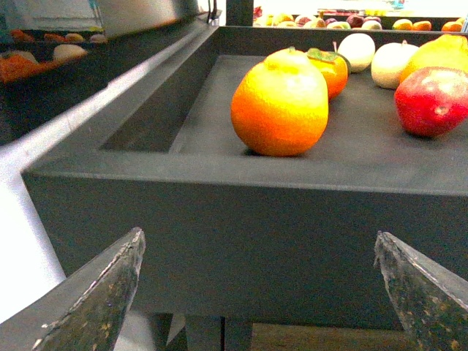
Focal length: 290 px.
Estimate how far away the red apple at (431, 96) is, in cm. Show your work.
True size ≈ 7.5 cm
Edges: (431, 67), (431, 137)
Apparent size = 137 − 67 = 70 px
Distance from the camera = focal length × true size ÷ apparent size = 290 × 7.5 ÷ 70 = 31.1 cm
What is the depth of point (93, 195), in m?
0.16
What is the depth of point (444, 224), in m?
0.15
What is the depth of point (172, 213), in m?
0.16
